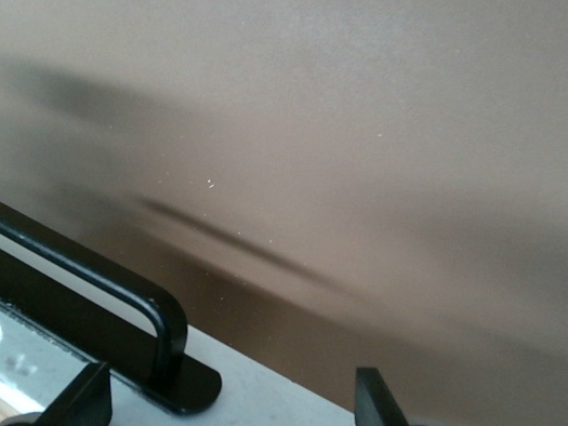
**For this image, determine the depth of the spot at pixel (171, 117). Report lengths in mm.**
309 mm

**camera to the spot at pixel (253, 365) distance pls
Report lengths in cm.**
17.8 cm

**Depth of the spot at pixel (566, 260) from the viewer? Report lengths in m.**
0.241 m

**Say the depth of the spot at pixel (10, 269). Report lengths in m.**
0.184 m

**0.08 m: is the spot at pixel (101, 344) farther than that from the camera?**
yes

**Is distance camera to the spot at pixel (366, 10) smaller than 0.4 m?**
yes

